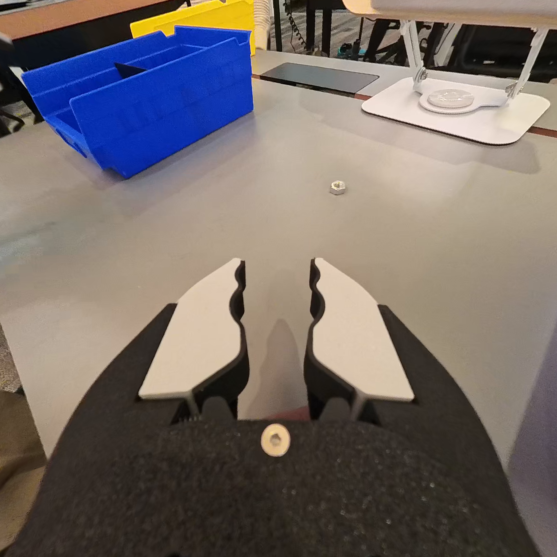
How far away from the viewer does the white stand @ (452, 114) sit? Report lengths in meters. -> I'd estimate 0.346 m.
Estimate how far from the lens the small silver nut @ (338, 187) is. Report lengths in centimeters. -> Roughly 28.0 cm.
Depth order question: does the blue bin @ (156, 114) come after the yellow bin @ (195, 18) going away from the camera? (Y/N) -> N.
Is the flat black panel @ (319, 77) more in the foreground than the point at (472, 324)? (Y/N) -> N.
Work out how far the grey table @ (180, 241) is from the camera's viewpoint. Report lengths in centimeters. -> About 25.9 cm.
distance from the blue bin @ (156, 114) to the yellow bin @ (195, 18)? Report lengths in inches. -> About 14.9 in.
